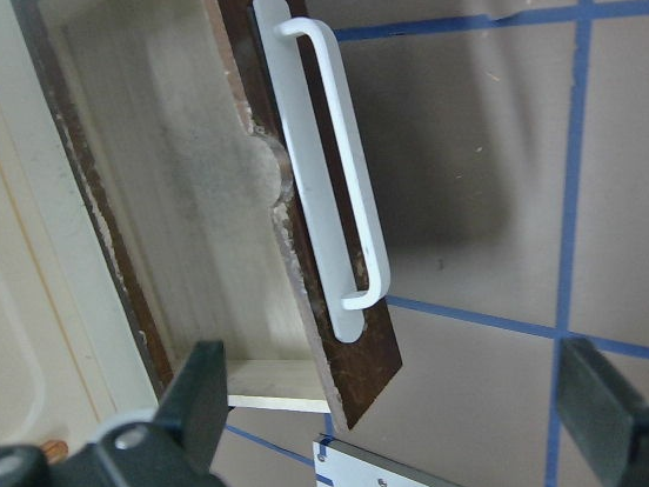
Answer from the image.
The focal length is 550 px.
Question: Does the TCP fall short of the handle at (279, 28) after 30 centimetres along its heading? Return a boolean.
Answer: false

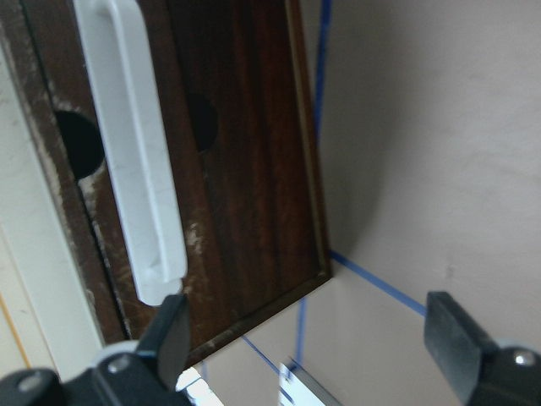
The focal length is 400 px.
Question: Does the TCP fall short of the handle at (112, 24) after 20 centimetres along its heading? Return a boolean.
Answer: false

